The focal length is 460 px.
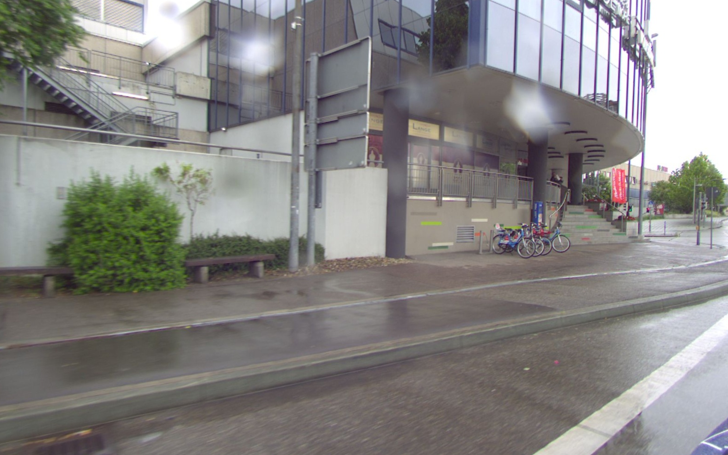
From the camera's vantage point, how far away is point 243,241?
1075 centimetres

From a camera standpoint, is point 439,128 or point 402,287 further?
point 439,128

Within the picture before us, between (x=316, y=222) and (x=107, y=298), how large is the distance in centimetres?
602

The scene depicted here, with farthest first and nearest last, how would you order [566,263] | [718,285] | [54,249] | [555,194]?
[555,194] > [566,263] > [718,285] > [54,249]

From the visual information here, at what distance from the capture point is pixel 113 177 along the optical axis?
30.3 feet

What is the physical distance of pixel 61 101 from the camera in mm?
18155

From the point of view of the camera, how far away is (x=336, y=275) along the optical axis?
1040 cm

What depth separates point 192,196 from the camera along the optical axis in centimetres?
1033

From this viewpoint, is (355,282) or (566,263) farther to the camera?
(566,263)

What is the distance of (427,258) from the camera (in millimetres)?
13876

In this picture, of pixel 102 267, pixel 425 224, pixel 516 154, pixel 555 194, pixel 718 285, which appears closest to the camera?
pixel 102 267

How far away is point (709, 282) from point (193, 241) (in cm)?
1130

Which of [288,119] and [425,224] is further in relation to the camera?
[288,119]

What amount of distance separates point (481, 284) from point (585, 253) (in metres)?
8.69

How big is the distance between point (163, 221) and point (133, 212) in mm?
530

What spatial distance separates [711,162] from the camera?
221ft

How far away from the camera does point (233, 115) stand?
2337cm

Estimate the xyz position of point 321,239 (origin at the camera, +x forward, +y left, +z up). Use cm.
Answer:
(1241, 115, -32)

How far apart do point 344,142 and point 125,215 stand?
5.01 meters

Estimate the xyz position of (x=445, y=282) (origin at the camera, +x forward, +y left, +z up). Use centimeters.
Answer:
(994, -174, -113)

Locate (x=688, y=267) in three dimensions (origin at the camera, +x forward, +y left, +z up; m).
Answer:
(13.81, -9.47, -1.13)

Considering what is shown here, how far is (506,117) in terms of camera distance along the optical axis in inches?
716

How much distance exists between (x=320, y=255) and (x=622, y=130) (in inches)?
624
